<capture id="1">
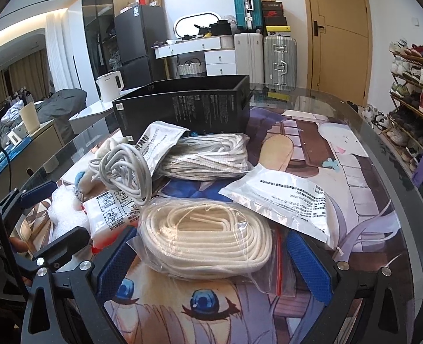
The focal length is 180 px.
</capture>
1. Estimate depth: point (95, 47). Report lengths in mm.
approximately 1890 millimeters
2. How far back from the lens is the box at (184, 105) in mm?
approximately 189 millimeters
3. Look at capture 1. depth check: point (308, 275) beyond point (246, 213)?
no
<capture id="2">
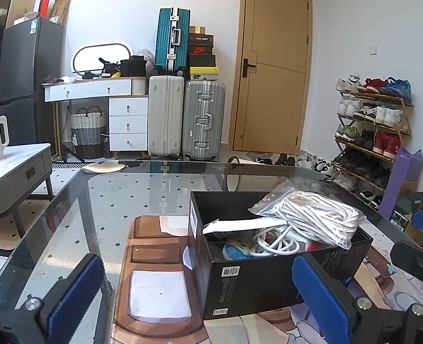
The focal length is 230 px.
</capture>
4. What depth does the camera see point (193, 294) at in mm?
approximately 197 millimeters
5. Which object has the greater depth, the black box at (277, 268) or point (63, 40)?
point (63, 40)
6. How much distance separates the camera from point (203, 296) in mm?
approximately 168 millimeters
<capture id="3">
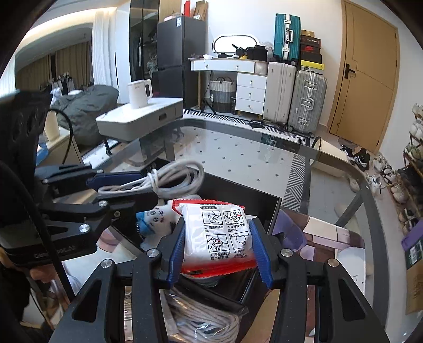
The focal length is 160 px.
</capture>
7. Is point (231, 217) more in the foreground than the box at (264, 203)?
yes
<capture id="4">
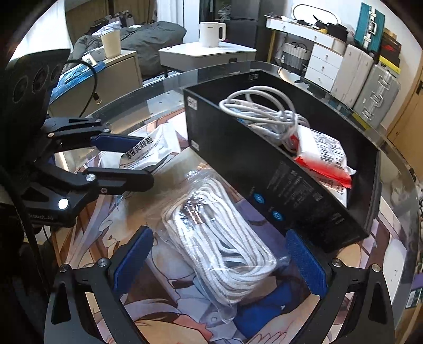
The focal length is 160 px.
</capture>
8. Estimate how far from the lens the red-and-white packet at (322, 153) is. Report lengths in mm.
approximately 110 millimeters
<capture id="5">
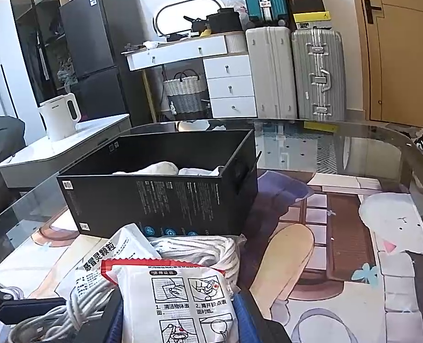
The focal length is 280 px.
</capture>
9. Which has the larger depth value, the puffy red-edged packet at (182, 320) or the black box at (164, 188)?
the black box
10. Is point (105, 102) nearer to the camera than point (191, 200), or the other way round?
point (191, 200)
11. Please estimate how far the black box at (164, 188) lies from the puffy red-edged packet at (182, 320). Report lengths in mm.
approximately 130 millimeters
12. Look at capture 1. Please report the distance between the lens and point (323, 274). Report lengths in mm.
approximately 57 millimeters
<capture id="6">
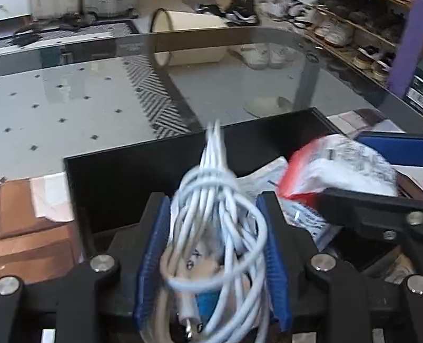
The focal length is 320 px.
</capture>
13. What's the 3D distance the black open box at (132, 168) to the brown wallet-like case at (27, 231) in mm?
approximately 102 millimeters
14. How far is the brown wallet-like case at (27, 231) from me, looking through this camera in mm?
approximately 206 millimeters
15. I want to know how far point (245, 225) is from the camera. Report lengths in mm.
approximately 118 millimeters
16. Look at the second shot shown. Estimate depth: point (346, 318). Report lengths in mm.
approximately 51 millimeters
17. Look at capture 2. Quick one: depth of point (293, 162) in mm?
approximately 2016 millimeters
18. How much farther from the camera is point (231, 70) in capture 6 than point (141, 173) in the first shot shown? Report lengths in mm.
335 millimeters
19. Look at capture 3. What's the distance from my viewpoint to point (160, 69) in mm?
approximately 1824 millimeters
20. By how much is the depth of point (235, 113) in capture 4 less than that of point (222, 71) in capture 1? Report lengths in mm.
1683 millimeters
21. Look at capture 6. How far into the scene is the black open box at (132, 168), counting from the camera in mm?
approximately 184 millimeters
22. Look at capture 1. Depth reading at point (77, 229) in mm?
approximately 102 millimeters
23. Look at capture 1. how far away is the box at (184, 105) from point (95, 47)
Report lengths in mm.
approximately 3156 millimeters
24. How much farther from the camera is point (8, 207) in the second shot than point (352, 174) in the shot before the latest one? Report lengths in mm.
287 millimeters
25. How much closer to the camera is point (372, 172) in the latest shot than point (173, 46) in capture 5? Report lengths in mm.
1834 millimeters
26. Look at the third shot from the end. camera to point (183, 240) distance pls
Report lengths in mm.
approximately 109 millimeters
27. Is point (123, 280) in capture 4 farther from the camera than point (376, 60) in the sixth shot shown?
no
